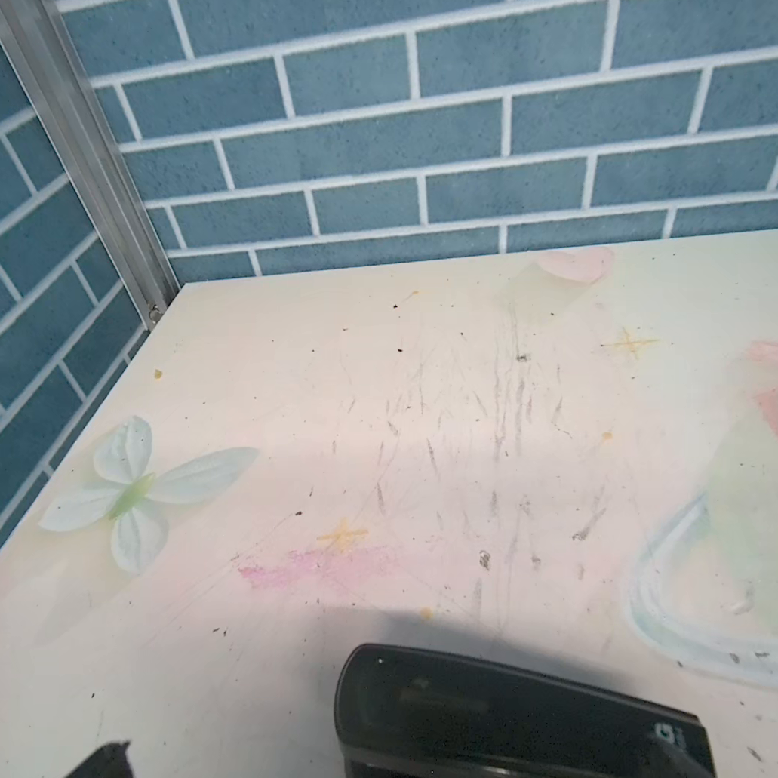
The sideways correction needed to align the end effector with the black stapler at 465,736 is one inch to the right.
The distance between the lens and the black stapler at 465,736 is five inches.
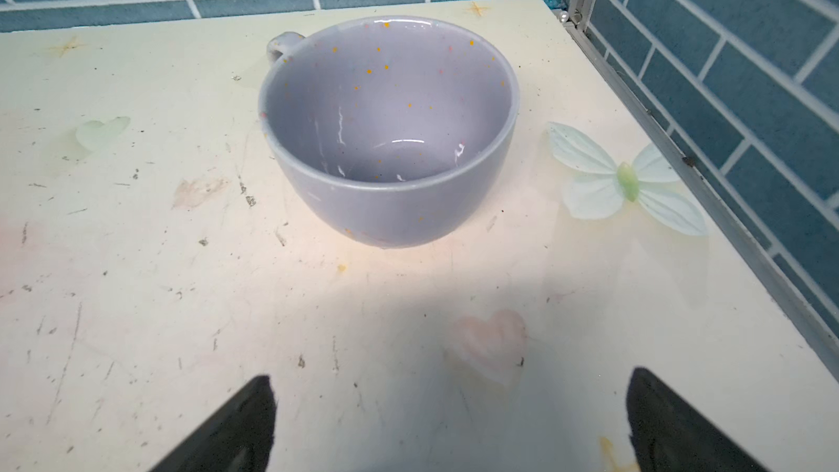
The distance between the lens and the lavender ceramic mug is nine inches.
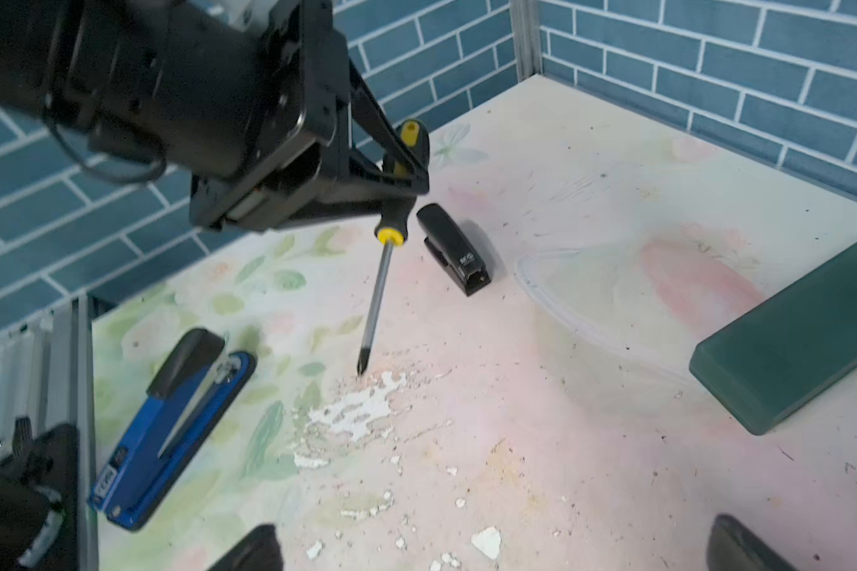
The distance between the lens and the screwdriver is nine inches.
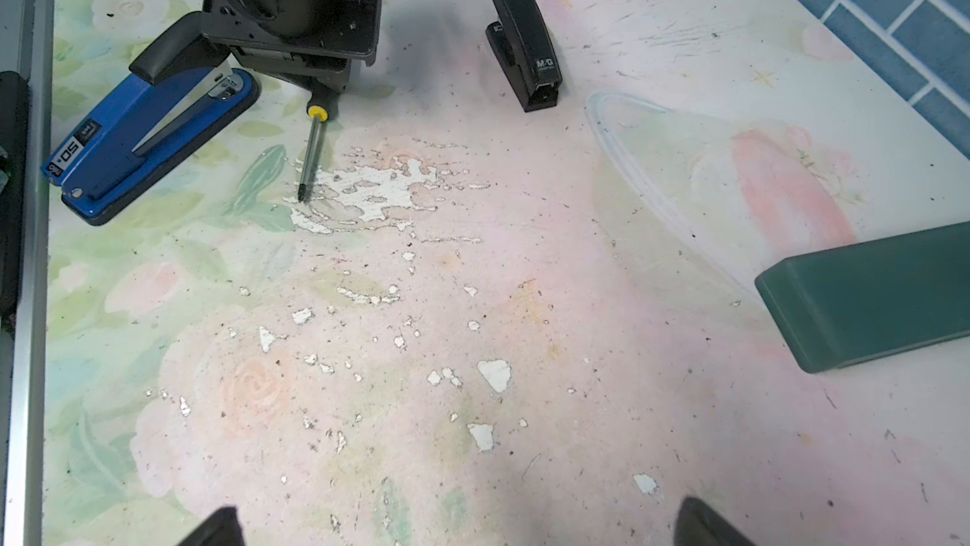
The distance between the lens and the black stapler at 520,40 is fourteen inches.
